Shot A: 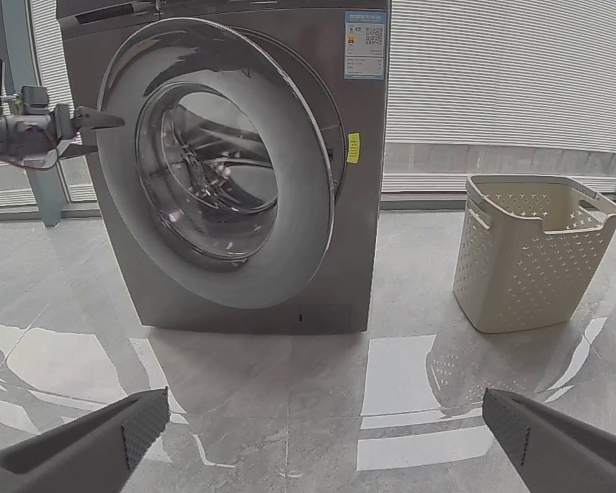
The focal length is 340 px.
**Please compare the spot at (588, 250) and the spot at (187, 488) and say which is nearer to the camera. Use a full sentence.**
In this photo, of the spot at (588, 250) and the spot at (187, 488), the one closer to the camera is the spot at (187, 488).

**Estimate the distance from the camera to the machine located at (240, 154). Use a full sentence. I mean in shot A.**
Seen from the camera, the machine located at (240, 154) lies at a depth of 0.600 m.

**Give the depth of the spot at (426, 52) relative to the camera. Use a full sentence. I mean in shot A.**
Looking through the camera, the spot at (426, 52) is about 1.107 m away.

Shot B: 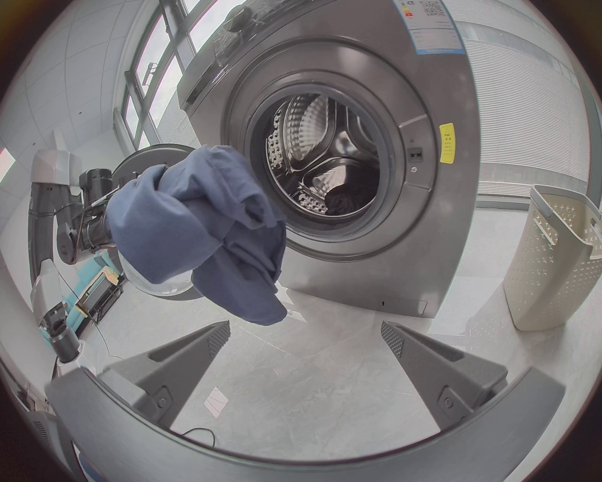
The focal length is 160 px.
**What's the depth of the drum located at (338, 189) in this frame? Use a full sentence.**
The z-distance from the camera to the drum located at (338, 189) is 0.534 m.

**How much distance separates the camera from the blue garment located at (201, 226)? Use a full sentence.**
The photo places the blue garment located at (201, 226) at a depth of 0.128 m.

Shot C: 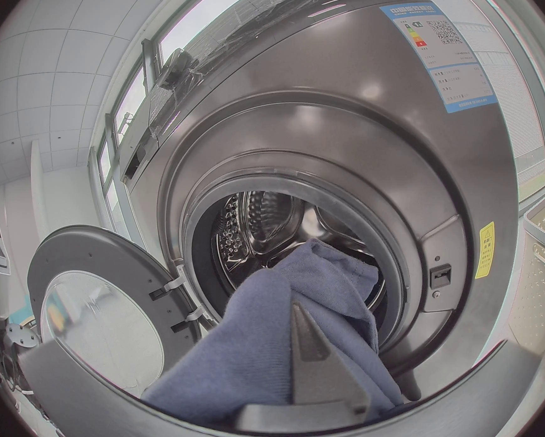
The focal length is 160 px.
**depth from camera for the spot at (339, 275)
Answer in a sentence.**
The distance from the camera to the spot at (339, 275) comes out to 0.097 m.

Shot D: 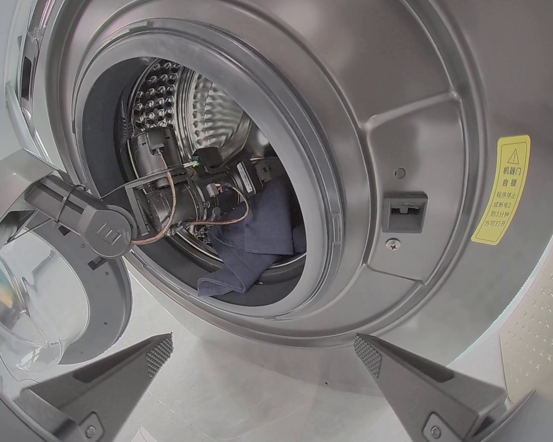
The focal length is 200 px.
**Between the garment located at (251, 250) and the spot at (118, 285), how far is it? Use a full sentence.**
In the real scene, the spot at (118, 285) and the garment located at (251, 250) are separated by 0.250 m, point to point.

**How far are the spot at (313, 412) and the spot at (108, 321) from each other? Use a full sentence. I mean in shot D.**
The estimated distance from the spot at (108, 321) to the spot at (313, 412) is 0.478 m.

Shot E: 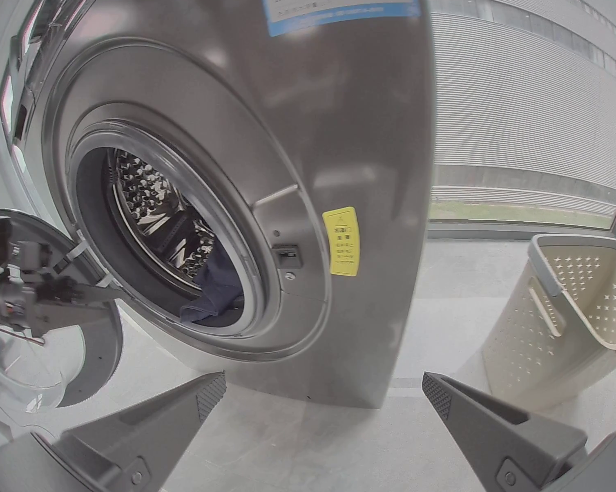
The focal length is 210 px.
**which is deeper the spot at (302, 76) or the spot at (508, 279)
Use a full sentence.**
Between the spot at (302, 76) and the spot at (508, 279), the one lying at greater depth is the spot at (508, 279).

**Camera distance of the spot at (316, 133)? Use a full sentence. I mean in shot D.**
The photo places the spot at (316, 133) at a depth of 0.086 m.

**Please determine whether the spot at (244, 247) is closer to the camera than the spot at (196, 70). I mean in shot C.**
no

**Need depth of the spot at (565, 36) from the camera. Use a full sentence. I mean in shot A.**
Measured from the camera, the spot at (565, 36) is 1.039 m away.

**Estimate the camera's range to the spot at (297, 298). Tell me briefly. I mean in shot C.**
The spot at (297, 298) sits 0.089 m from the camera.

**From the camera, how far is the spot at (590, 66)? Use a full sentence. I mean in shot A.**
The camera sees the spot at (590, 66) at a depth of 1.100 m.

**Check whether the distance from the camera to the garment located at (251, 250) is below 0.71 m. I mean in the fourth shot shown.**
yes

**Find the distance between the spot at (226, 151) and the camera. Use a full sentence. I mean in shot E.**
From where the picture was taken, the spot at (226, 151) is about 0.127 m away.

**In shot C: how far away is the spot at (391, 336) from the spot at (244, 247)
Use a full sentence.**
Going straight from the spot at (244, 247) to the spot at (391, 336) covers 0.496 m.

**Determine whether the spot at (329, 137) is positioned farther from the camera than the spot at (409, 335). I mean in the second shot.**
yes

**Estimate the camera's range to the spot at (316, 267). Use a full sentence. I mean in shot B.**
The distance between the lens and the spot at (316, 267) is 0.484 m.

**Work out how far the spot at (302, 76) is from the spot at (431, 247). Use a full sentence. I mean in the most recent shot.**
As the crow flies, the spot at (302, 76) to the spot at (431, 247) is 0.918 m.

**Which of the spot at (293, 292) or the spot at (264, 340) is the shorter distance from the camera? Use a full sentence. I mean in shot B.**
Depth-wise, of the spot at (293, 292) and the spot at (264, 340), the nearer is the spot at (264, 340).

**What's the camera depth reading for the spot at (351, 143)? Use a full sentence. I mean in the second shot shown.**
From the lens, the spot at (351, 143) is about 0.458 m away.

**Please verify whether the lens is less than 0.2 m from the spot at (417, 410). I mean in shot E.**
no

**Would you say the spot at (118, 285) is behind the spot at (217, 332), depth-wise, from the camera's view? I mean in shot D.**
no

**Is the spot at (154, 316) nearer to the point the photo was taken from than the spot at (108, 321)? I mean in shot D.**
no

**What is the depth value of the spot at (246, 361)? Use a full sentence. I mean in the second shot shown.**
Looking through the camera, the spot at (246, 361) is about 0.481 m away.

